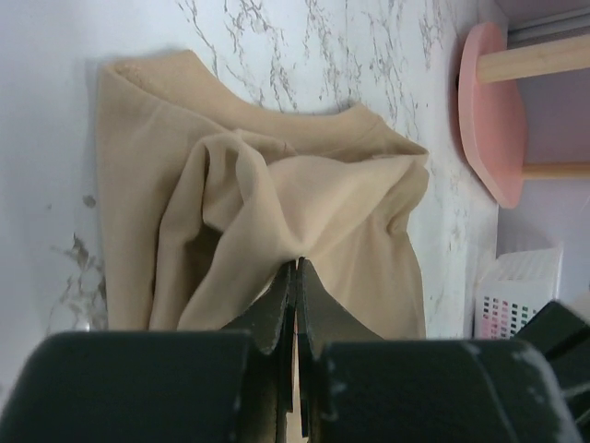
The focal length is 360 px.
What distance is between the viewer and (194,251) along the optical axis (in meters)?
0.150

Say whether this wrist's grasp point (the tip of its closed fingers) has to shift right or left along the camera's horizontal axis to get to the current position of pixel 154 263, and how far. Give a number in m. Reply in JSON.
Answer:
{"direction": "left", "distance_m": 0.058}

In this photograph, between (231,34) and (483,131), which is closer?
(231,34)

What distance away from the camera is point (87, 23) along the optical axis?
0.426ft

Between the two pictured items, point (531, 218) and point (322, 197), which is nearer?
point (322, 197)

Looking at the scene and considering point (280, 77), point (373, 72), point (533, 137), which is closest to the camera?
point (280, 77)

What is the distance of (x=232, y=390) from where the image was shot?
32mm

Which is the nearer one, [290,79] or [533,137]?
[290,79]

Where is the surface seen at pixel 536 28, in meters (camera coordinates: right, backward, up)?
(0.421, -0.638, 0.348)

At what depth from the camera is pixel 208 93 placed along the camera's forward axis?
0.542ft

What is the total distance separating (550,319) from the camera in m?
0.228

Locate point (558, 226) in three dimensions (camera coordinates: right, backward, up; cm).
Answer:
(49.5, -68.6, -0.7)

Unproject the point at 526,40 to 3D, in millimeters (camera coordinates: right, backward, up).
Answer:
(411, -649, 332)

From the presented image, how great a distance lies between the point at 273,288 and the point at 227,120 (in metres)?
0.098

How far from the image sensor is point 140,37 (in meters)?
0.145

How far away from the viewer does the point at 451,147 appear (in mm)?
441

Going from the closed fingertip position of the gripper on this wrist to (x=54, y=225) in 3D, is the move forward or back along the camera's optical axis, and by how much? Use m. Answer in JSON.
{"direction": "back", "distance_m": 0.022}

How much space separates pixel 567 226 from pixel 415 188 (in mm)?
590

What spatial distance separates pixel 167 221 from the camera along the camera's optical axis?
0.467ft

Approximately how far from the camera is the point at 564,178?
664 millimetres

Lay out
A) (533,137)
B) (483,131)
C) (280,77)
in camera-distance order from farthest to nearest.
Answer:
(533,137) > (483,131) > (280,77)

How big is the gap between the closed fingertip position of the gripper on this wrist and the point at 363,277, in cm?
11.7

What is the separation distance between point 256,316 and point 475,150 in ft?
1.383

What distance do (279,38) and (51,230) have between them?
6.04 inches

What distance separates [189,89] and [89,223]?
0.228 feet

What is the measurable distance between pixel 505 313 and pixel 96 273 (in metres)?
0.573

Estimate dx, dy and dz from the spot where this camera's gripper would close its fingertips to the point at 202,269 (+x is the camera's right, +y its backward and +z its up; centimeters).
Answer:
(-4.0, -0.5, -0.1)
